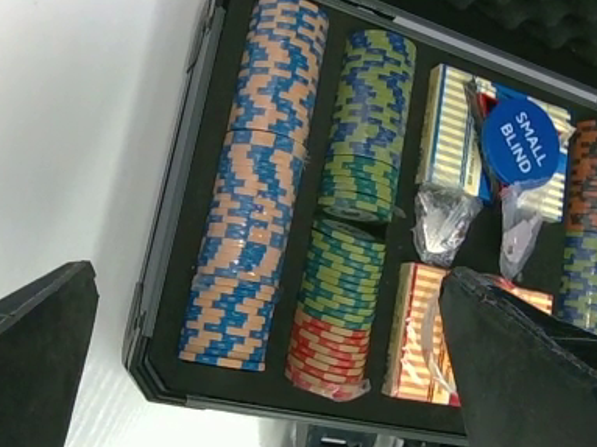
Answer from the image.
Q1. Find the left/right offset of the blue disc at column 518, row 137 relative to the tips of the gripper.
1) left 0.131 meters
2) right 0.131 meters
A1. 2)

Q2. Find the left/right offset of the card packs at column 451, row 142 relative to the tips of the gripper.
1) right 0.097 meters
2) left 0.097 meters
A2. 1)

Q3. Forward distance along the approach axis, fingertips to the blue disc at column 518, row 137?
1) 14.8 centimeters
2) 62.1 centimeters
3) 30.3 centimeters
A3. 1)

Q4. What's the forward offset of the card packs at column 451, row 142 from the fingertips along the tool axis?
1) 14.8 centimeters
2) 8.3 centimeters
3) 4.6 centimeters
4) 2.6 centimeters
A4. 1)

